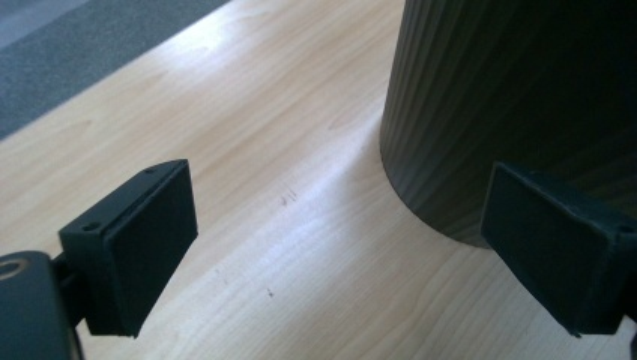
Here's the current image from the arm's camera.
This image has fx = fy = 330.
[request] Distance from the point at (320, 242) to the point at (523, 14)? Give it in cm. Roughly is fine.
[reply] Roughly 21 cm.
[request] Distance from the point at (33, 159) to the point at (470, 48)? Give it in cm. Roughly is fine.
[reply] Roughly 39 cm.
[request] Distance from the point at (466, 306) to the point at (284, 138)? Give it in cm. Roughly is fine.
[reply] Roughly 22 cm.
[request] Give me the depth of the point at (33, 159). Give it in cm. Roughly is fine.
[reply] About 32 cm from the camera.
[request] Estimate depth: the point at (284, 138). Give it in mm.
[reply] The point at (284, 138) sits about 321 mm away.
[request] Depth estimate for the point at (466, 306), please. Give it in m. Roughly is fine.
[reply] Roughly 0.26 m from the viewpoint.
